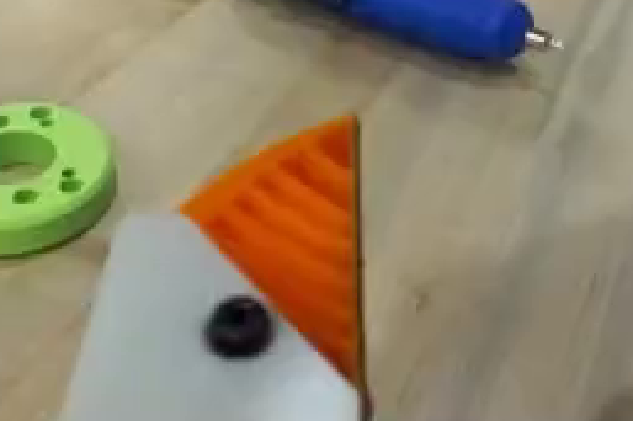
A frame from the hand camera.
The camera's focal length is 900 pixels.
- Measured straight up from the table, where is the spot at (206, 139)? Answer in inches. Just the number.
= 0.0
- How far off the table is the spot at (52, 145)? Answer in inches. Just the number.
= 0.8
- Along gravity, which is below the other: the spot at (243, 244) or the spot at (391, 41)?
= spot at (391, 41)
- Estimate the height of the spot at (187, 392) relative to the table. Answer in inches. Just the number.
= 7.9
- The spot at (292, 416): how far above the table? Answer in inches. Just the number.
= 7.9
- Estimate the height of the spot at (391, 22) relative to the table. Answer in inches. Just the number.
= 0.7
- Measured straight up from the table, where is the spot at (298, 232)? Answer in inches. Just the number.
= 7.5
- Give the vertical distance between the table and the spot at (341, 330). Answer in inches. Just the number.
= 7.6
